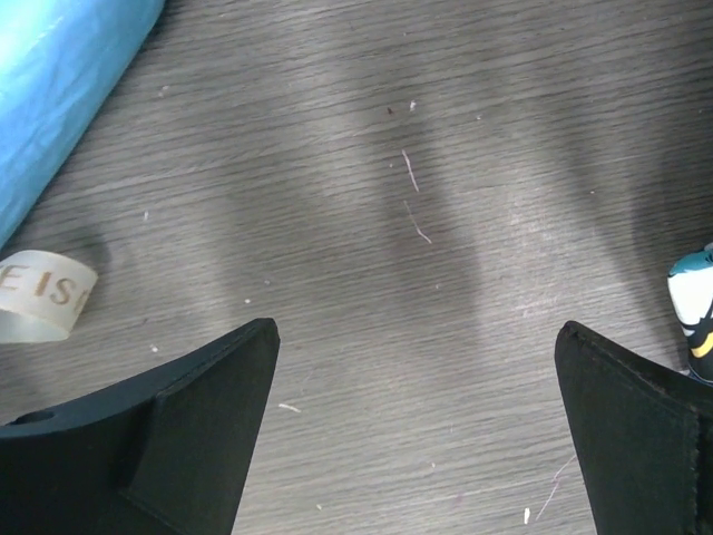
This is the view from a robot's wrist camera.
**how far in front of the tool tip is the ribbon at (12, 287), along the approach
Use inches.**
1.1

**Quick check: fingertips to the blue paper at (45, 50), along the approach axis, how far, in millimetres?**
70

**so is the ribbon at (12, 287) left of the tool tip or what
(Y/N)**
Y

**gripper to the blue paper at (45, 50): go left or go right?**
left

